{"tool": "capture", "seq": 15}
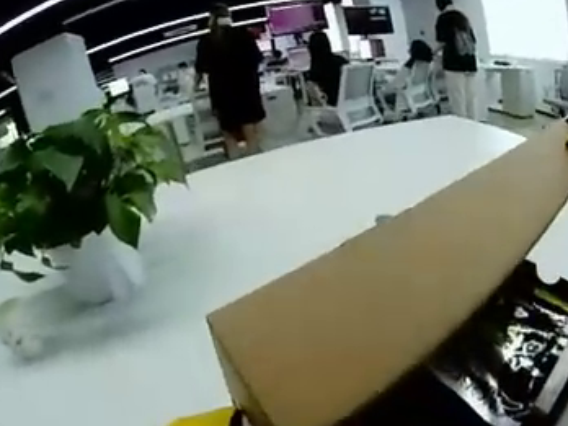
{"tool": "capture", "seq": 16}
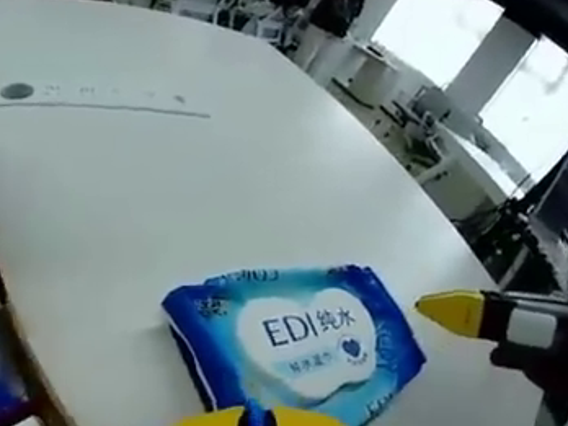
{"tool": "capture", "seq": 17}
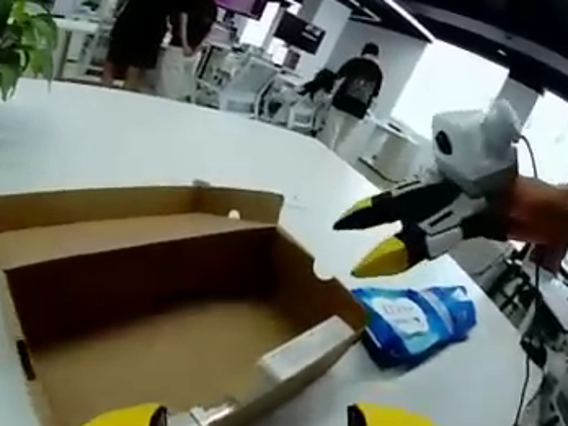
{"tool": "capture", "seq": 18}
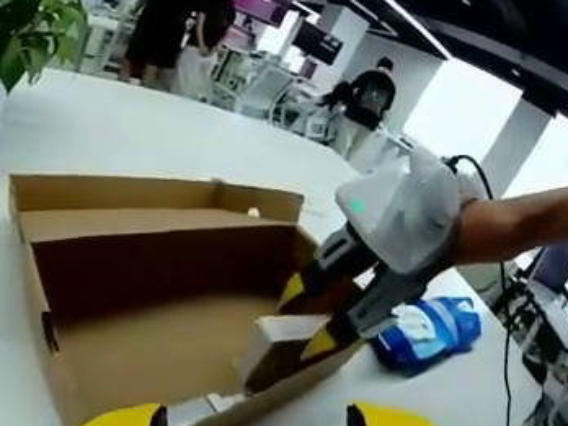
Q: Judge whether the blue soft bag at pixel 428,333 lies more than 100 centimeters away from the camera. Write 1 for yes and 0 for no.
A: 0
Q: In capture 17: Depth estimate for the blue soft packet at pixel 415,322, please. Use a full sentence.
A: The camera depth at the blue soft packet at pixel 415,322 is 44.8 centimeters.
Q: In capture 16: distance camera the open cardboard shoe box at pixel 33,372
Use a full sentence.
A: Along the camera's viewing axis, the open cardboard shoe box at pixel 33,372 is 7.2 centimeters out.
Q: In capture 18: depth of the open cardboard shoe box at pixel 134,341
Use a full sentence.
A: The depth of the open cardboard shoe box at pixel 134,341 is 26.3 centimeters.
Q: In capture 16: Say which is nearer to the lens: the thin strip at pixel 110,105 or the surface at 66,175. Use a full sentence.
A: Of the thin strip at pixel 110,105 and the surface at 66,175, the shallower in depth is the surface at 66,175.
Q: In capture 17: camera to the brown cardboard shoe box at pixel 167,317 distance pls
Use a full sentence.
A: Judging by eye, the brown cardboard shoe box at pixel 167,317 is 31.8 centimeters from the camera.
